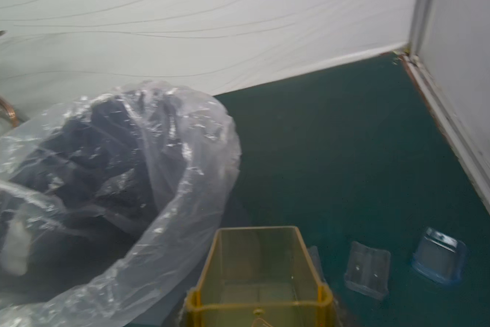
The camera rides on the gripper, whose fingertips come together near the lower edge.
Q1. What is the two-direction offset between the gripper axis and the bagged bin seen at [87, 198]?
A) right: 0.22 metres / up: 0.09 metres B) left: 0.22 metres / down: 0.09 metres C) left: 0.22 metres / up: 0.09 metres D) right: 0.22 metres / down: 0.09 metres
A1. B

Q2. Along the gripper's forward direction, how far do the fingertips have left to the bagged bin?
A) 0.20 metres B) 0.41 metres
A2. A

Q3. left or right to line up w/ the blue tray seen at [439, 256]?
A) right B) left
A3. A

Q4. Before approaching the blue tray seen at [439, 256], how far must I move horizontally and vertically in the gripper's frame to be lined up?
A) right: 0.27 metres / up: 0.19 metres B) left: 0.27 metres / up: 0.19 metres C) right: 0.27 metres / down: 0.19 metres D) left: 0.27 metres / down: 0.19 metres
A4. C

